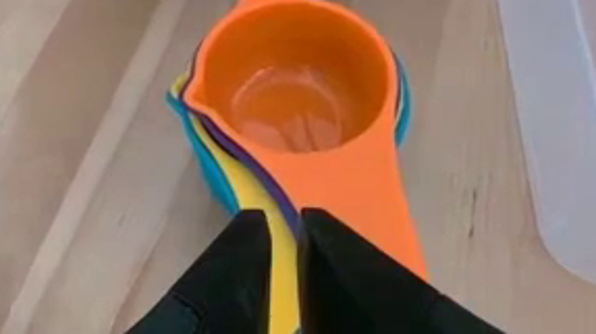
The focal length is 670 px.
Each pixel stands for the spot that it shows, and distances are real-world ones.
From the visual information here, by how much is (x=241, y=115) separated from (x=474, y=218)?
10.7 cm

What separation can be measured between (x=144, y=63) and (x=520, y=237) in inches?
7.28

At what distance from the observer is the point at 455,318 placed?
7.3 centimetres

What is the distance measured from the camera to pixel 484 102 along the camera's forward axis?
32.0cm

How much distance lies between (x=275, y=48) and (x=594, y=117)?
116 mm

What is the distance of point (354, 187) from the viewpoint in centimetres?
22.5

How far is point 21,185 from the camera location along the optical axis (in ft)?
0.937

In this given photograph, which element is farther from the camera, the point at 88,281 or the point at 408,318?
the point at 88,281

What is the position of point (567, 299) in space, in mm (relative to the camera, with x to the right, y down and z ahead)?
(103, 50, 277)

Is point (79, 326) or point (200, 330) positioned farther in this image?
point (79, 326)

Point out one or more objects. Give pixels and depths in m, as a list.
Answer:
- orange cup [293,98]: 0.272 m

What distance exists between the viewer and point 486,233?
28.9cm

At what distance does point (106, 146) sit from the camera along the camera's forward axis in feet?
0.975

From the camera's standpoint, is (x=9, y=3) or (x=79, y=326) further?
(x=9, y=3)

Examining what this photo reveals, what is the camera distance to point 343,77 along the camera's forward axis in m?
0.268

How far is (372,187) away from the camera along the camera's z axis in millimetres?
225

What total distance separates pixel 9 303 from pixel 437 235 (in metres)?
0.175

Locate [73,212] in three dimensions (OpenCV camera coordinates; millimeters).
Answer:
(-96, 20, 281)
